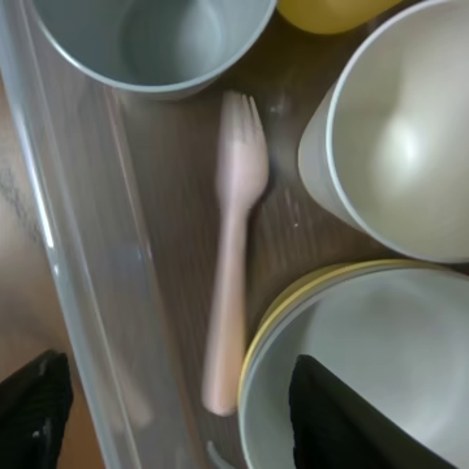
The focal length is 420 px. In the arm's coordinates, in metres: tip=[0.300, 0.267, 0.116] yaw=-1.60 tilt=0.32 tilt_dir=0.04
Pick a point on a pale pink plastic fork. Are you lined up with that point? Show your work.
Pale pink plastic fork: pixel (227, 248)
Spot straight below the gripper: (181, 274)
Error right in the image ≈ 0.024 m
Error up in the image ≈ 0.015 m
Image right, in the arm's axes = (cos(yaw), sin(yaw)) = (cos(-1.60), sin(-1.60)) = (-0.029, -1.000)
Image up, in the arm's axes = (-sin(yaw), cos(yaw)) = (1.000, -0.029)
Move = error right × image right + error up × image up = 0.024 × (-0.029, -1.000) + 0.015 × (1.000, -0.029) = (0.014, -0.024) m
Goal = tip + move = (0.300, 0.267) + (0.014, -0.024) = (0.314, 0.243) m
Distance to move = √(0.014² + (-0.024)²) = 0.028 m
Lined up (within 0.02 m)? 0.028 ≥ 0.02, so no
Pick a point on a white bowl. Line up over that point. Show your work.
White bowl: pixel (401, 371)
Spot straight below the gripper: (181, 274)
Error right in the image ≈ 0.112 m
Error up in the image ≈ -0.048 m
Image right, in the arm's axes = (cos(yaw), sin(yaw)) = (cos(-1.60), sin(-1.60)) = (-0.029, -1.000)
Image up, in the arm's axes = (-sin(yaw), cos(yaw)) = (1.000, -0.029)
Move = error right × image right + error up × image up = 0.112 × (-0.029, -1.000) + (-0.048) × (1.000, -0.029) = (-0.051, -0.111) m
Goal = tip + move = (0.300, 0.267) + (-0.051, -0.111) = (0.249, 0.156) m
Distance to move = √((-0.051)² + (-0.111)²) = 0.122 m
Lined up to begin with (within 0.02 m)? 0.122 ≥ 0.02, so no
